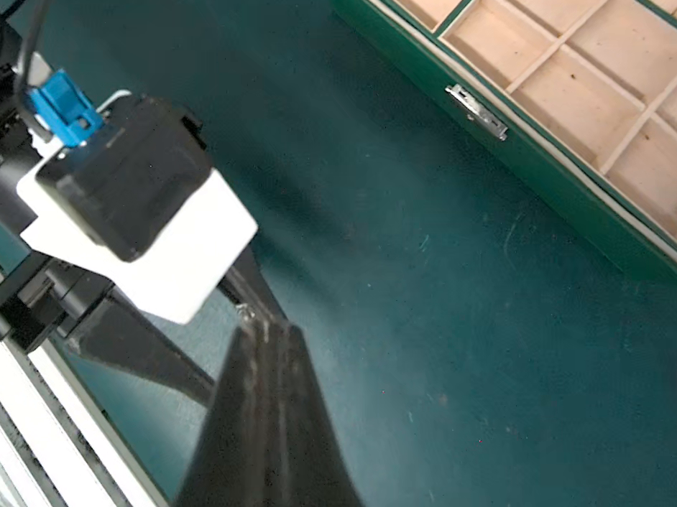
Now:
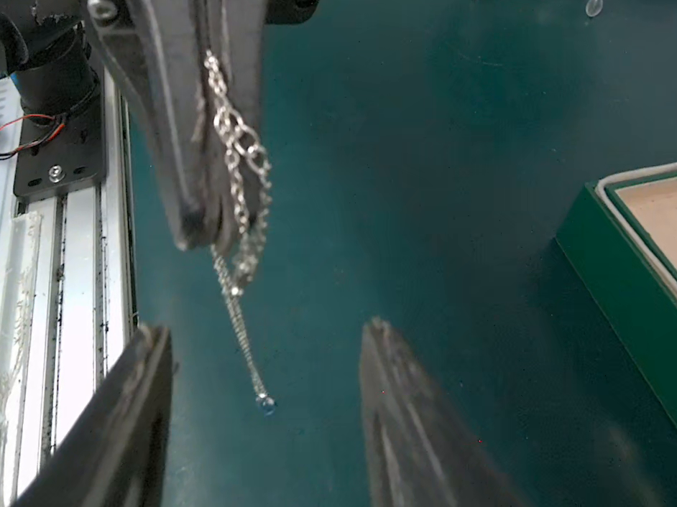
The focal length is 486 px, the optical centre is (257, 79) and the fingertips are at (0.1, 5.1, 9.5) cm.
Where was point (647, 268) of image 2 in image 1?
[392, 25]
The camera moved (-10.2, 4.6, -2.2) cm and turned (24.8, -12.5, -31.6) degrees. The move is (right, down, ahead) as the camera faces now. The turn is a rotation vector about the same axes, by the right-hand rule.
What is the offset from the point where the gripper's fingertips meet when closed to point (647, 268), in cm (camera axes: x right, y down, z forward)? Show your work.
In image 1: (392, 25)
Lens distortion: small
Without the rotation = (392, 25) rotated by (-24.8, 12.5, 31.6) degrees = (476, 366)
Disparity in x = 476 - 647 = -171 px
Pixels from centre = 476 - 257 = 219 px
Depth = (focal length × move right - pixels from centre × move ahead) / disparity = (486 × (-10.2) - 219 × (-2.2)) / (-171) = (-4957.2 - (-481.8)) / (-171) = -4475.4 / (-171) = 26.2 cm
Right of the camera ≈ 21.1 cm
Down from the camera ≈ 9.6 cm
Offset = (right, down, depth) - fingertips = (21.1, 9.6, 26.2) - (0.1, 5.1, 9.5) = (21.0, 4.5, 16.7) cm
Between the fingers? no
